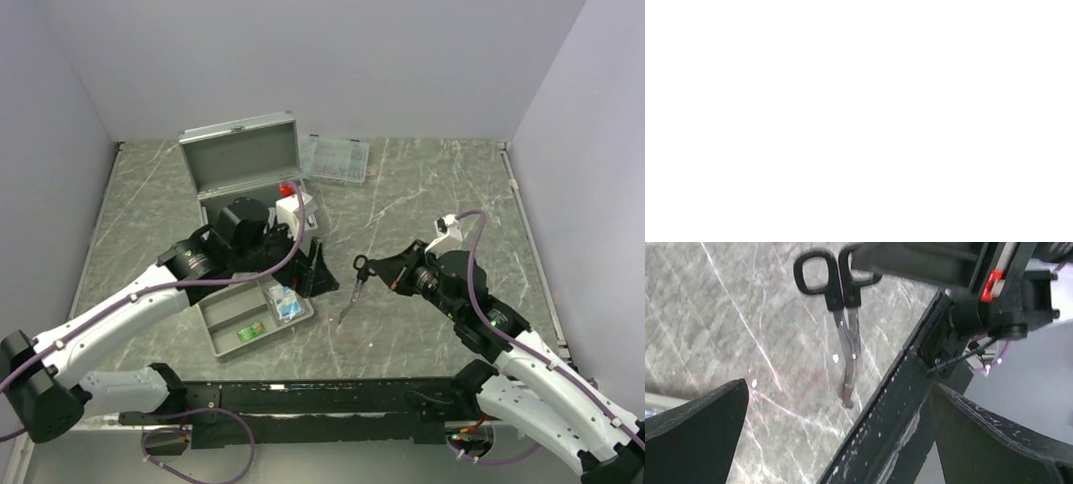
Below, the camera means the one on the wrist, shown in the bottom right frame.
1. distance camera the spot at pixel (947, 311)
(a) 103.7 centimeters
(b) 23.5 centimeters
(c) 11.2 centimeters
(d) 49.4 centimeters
(d) 49.4 centimeters
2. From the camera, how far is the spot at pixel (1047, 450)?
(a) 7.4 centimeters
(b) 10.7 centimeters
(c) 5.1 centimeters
(a) 7.4 centimeters
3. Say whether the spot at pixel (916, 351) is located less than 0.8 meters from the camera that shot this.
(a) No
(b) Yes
(b) Yes
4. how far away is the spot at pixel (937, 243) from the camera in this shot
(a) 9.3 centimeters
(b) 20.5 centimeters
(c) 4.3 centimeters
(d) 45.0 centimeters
(b) 20.5 centimeters
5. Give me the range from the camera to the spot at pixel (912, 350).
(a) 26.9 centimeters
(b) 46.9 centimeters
(b) 46.9 centimeters
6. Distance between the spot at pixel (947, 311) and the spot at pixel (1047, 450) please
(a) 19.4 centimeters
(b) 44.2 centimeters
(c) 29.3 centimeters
(b) 44.2 centimeters
